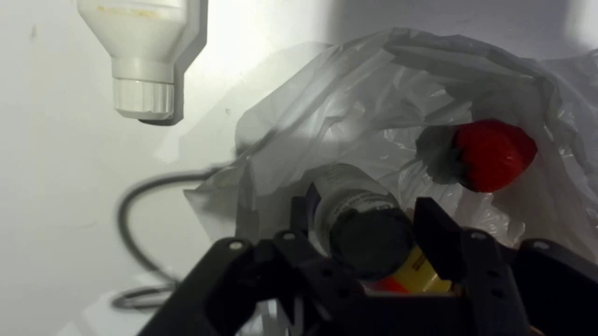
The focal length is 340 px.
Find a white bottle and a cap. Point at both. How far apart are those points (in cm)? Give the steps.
White bottle: pixel (146, 29), depth ≈ 17.6 cm
Cap: pixel (144, 98), depth ≈ 18.6 cm
Gap in the image plane ≈ 3.4 cm
Depth gap = 18.6 - 17.6 = 1.0 cm
Straight-line distance = √(gap in the image plane² + depth gap²) = √(3.4² + 1.0²) = 3.5 cm
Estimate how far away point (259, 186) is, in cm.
17.0
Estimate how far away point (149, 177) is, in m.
0.228
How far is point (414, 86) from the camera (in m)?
0.192
